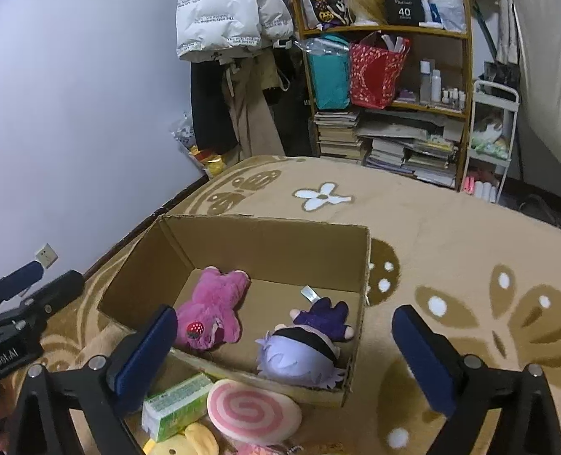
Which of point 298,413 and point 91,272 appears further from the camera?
point 91,272

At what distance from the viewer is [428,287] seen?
0.928ft

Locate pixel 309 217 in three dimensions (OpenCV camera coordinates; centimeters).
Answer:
(4.7, -1.6, 42.2)

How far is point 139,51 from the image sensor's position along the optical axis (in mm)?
879

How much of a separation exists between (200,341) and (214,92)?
3.468 feet

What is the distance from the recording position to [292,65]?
3.629 feet

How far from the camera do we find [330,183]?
19.58 inches

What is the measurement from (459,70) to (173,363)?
1374 mm

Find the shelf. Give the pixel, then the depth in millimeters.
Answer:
(387,32), 709 millimeters

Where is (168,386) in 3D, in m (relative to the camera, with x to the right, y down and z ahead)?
(-0.133, 0.186, 0.244)

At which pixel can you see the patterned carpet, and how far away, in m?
(476, 248), 0.309 m

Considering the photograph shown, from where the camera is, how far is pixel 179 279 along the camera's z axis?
341mm

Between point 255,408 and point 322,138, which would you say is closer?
point 255,408

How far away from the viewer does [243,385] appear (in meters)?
0.195

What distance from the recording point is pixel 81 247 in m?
0.960

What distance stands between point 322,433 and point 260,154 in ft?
3.960

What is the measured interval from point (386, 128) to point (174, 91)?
103.1cm

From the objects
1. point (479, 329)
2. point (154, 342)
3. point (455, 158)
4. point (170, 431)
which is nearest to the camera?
point (154, 342)

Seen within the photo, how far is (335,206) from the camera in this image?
435 mm
